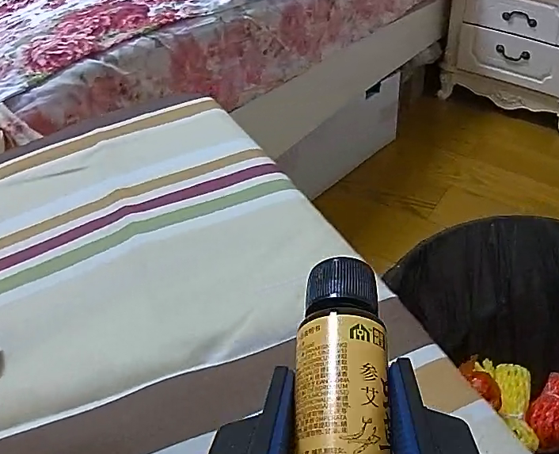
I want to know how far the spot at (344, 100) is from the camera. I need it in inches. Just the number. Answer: 47.8
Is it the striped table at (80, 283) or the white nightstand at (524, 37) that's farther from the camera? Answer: white nightstand
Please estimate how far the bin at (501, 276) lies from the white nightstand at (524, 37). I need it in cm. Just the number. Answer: 146.3
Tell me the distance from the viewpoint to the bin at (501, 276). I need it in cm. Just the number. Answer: 34.6
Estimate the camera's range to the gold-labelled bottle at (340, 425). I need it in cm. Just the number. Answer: 9.7
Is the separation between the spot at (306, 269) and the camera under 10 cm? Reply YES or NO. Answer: NO
